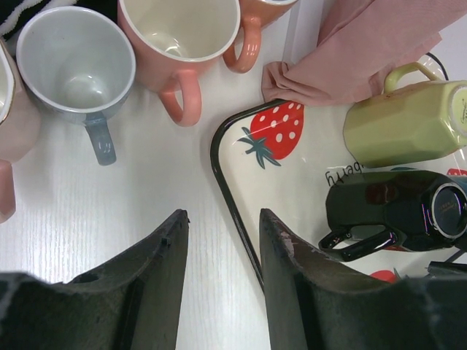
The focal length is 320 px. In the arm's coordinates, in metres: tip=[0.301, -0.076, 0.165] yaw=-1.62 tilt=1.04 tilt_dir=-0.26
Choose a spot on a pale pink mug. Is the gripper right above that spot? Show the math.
Pale pink mug: at (263, 16)
Where the gripper would land: (170, 215)
Offset right in the picture ≈ 0.057 m
Offset up in the picture ≈ 0.154 m
Picture right, in the arm's axes = (cos(yaw), sin(yaw)) = (cos(-1.62), sin(-1.62)) = (-0.049, -0.999)
Picture up, in the arm's axes = (-sin(yaw), cos(yaw)) = (0.999, -0.049)
Move = offset right × picture right + offset up × picture up = 0.057 × (-0.049, -0.999) + 0.154 × (0.999, -0.049) = (0.151, -0.064) m
New position = tip + move = (0.301, -0.076) + (0.151, -0.064) = (0.452, -0.140) m
Length of the move = √(0.151² + (-0.064)²) = 0.164 m
Lined up (within 0.02 m)? 0.164 ≥ 0.02, so no
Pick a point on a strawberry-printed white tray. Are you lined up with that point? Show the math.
Strawberry-printed white tray: at (280, 156)
Where the gripper would land: (170, 215)
Offset right in the picture ≈ 0.117 m
Offset up in the picture ≈ 0.061 m
Picture right, in the arm's axes = (cos(yaw), sin(yaw)) = (cos(-1.62), sin(-1.62)) = (-0.049, -0.999)
Picture up, in the arm's axes = (-sin(yaw), cos(yaw)) = (0.999, -0.049)
Move = offset right × picture right + offset up × picture up = 0.117 × (-0.049, -0.999) + 0.061 × (0.999, -0.049) = (0.055, -0.120) m
New position = tip + move = (0.301, -0.076) + (0.055, -0.120) = (0.356, -0.196) m
Length of the move = √(0.055² + (-0.120)²) = 0.132 m
Lined up (within 0.02 m)? 0.132 ≥ 0.02, so no
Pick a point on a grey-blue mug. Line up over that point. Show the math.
Grey-blue mug: at (74, 51)
Where the gripper would land: (170, 215)
Offset right in the picture ≈ -0.081 m
Offset up in the picture ≈ 0.123 m
Picture right, in the arm's axes = (cos(yaw), sin(yaw)) = (cos(-1.62), sin(-1.62)) = (-0.049, -0.999)
Picture up, in the arm's axes = (-sin(yaw), cos(yaw)) = (0.999, -0.049)
Move = offset right × picture right + offset up × picture up = -0.081 × (-0.049, -0.999) + 0.123 × (0.999, -0.049) = (0.127, 0.075) m
New position = tip + move = (0.301, -0.076) + (0.127, 0.075) = (0.428, -0.001) m
Length of the move = √(0.127² + 0.075²) = 0.147 m
Lined up already (within 0.02 m)? 0.147 ≥ 0.02, so no
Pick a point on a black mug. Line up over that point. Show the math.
Black mug: at (398, 211)
Where the gripper would land: (170, 215)
Offset right in the picture ≈ 0.181 m
Offset up in the picture ≈ 0.001 m
Picture right, in the arm's axes = (cos(yaw), sin(yaw)) = (cos(-1.62), sin(-1.62)) = (-0.049, -0.999)
Picture up, in the arm's axes = (-sin(yaw), cos(yaw)) = (0.999, -0.049)
Move = offset right × picture right + offset up × picture up = 0.181 × (-0.049, -0.999) + 0.001 × (0.999, -0.049) = (-0.008, -0.181) m
New position = tip + move = (0.301, -0.076) + (-0.008, -0.181) = (0.293, -0.257) m
Length of the move = √((-0.008)² + (-0.181)²) = 0.181 m
Lined up already (within 0.02 m)? 0.181 ≥ 0.02, so no
